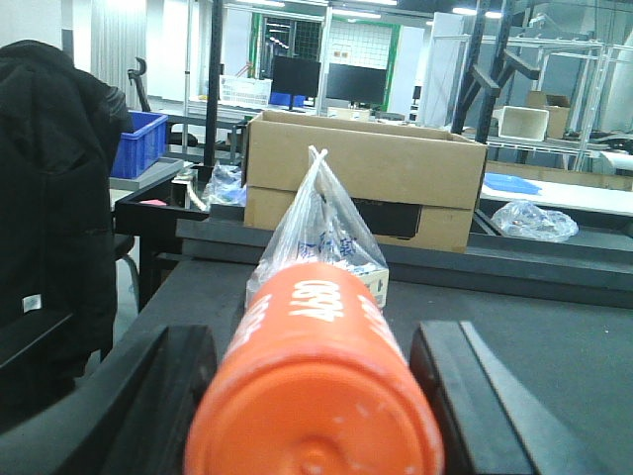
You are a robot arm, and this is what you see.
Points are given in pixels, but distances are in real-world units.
[request] What distance is there between the point at (577, 363) and the point at (419, 251)?
[reply] roughly 32.3 centimetres
[request] How far is the point at (437, 356) from me, looking through this camera?
[reply] It's 9.2 centimetres away.
[request] Any orange cylindrical capacitor in view? Return a boolean.
[reply] True
